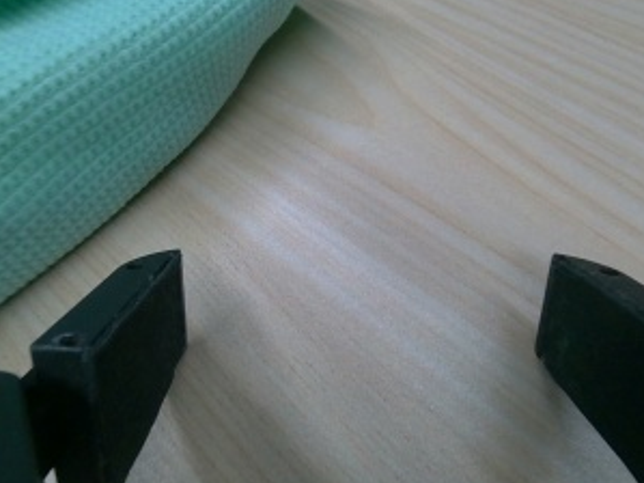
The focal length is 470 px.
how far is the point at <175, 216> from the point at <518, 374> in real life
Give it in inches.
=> 3.5 inches
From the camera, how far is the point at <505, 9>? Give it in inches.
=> 6.2 inches
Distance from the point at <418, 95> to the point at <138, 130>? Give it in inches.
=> 3.1 inches
